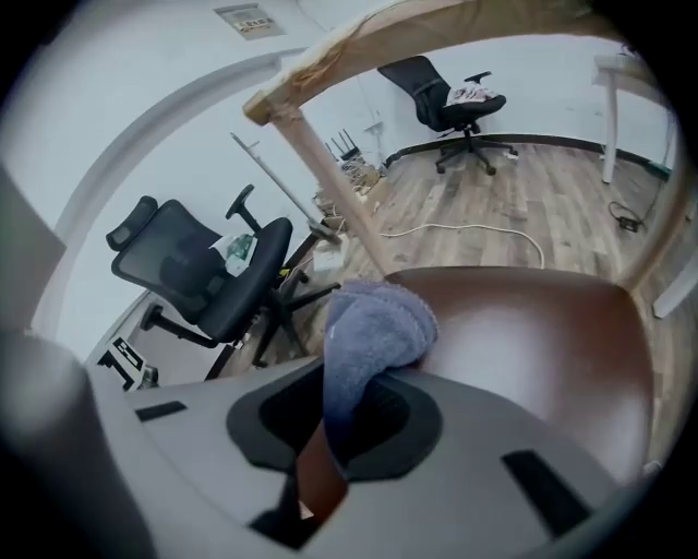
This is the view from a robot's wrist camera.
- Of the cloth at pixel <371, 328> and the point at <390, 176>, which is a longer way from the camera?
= point at <390, 176>
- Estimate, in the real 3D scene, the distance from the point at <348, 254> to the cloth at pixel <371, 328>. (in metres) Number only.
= 0.980
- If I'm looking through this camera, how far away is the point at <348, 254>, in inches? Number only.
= 41.0
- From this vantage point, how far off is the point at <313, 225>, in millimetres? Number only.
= 991
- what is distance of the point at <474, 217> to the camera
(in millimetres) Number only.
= 669
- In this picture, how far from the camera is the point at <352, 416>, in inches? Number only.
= 3.2
